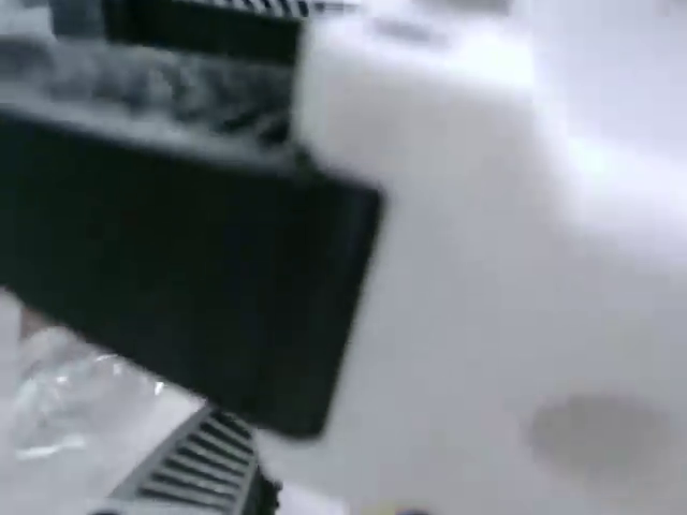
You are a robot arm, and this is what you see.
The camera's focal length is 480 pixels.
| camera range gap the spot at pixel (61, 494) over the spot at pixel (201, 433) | 9.0 cm |
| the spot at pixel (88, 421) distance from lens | 19.9 cm |
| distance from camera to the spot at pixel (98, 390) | 20.7 cm |
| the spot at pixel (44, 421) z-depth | 19.8 cm |
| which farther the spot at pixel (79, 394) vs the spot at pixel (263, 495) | the spot at pixel (79, 394) |
